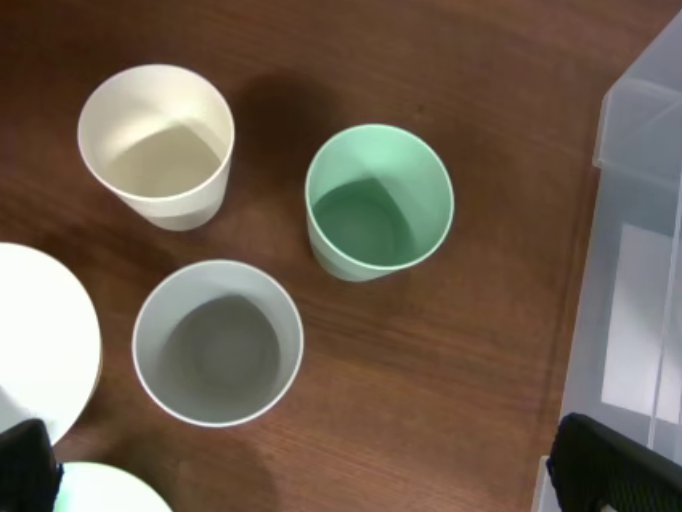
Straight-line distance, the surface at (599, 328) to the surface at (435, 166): 6 inches.
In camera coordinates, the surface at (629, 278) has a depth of 12 inches.
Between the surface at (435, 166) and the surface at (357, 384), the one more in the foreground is the surface at (435, 166).
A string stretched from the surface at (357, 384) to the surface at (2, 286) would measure 9 inches.
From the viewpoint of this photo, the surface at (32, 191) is 13 inches away.
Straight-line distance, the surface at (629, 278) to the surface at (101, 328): 12 inches.
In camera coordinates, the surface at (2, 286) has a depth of 11 inches.
